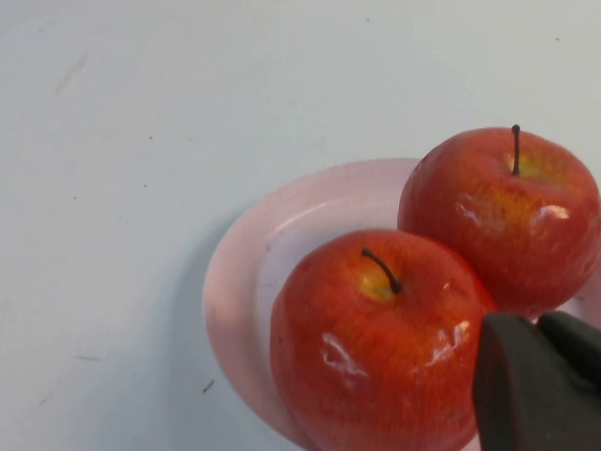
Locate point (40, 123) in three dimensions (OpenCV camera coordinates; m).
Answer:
(-0.180, -0.071, 0.411)

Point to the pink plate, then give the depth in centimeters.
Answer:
[246, 272], 28.3 centimeters

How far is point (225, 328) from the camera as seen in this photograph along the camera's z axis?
0.835 feet

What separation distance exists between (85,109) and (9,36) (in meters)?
0.158

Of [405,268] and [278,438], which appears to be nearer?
[405,268]

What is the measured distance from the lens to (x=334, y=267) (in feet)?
0.628

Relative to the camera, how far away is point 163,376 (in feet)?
0.828

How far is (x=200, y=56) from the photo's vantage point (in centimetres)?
47.5

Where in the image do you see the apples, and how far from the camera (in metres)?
[381, 351], 0.169 metres

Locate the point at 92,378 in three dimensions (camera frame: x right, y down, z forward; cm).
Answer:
(-8.9, 6.6, 25.4)

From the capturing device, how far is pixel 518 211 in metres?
0.207

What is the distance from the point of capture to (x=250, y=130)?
392 mm

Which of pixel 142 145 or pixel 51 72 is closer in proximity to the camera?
pixel 142 145

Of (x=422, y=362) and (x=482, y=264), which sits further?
(x=482, y=264)

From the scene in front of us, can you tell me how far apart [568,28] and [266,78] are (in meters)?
0.245

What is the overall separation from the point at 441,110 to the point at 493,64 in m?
0.076

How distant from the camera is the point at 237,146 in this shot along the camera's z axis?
0.378m

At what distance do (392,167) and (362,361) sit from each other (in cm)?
17.3

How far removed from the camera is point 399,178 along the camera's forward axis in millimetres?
324
